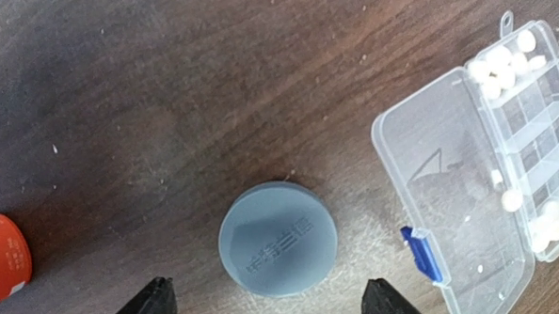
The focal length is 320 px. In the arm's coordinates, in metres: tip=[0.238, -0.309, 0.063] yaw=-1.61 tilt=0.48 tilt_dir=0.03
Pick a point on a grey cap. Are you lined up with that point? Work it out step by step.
Grey cap: pixel (278, 239)
Going straight down, the gripper lands at: (272, 262)
Offset right in the image: about 0.002 m
Offset up in the image: about 0.011 m
Image right, in the arm's axes = (cos(yaw), sin(yaw)) = (cos(-1.61), sin(-1.61)) = (-0.039, -0.999)
Image up, in the arm's axes = (-sin(yaw), cos(yaw)) = (0.999, -0.039)
Move = offset right * image right + offset up * image up = 0.002 * (-0.039, -0.999) + 0.011 * (0.999, -0.039) = (0.011, -0.002) m
Target = tip + move = (0.238, -0.309) + (0.011, -0.002) = (0.249, -0.311) m
Distance to move = sqrt(0.011^2 + (-0.002)^2) = 0.011 m
Lined up (within 0.02 m)? 0.011 < 0.02, so yes
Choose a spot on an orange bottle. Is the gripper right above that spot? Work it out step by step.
Orange bottle: pixel (4, 258)
Going straight down, the gripper lands at: (272, 262)
Offset right in the image: about -0.152 m
Offset up in the image: about -0.017 m
Image right, in the arm's axes = (cos(yaw), sin(yaw)) = (cos(-1.61), sin(-1.61)) = (-0.039, -0.999)
Image up, in the arm's axes = (-sin(yaw), cos(yaw)) = (0.999, -0.039)
Move = offset right * image right + offset up * image up = -0.152 * (-0.039, -0.999) + (-0.017) * (0.999, -0.039) = (-0.011, 0.153) m
Target = tip + move = (0.238, -0.309) + (-0.011, 0.153) = (0.227, -0.156) m
Distance to move = sqrt((-0.011)^2 + 0.153^2) = 0.153 m
Lined up (within 0.02 m)? 0.153 >= 0.02, so no
